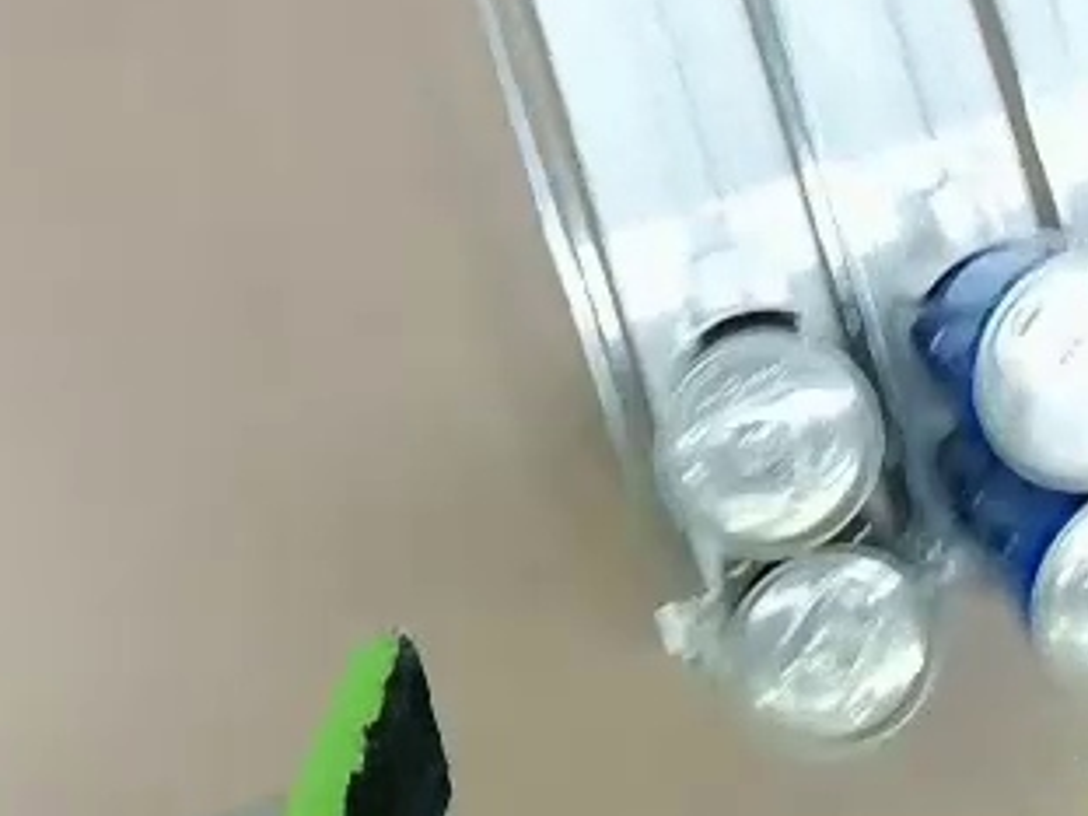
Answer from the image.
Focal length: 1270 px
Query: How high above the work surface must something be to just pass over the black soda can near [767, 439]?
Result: approx. 12.7cm
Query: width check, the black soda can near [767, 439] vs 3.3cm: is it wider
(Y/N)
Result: Y
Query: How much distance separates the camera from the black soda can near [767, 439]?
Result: approx. 29.4cm
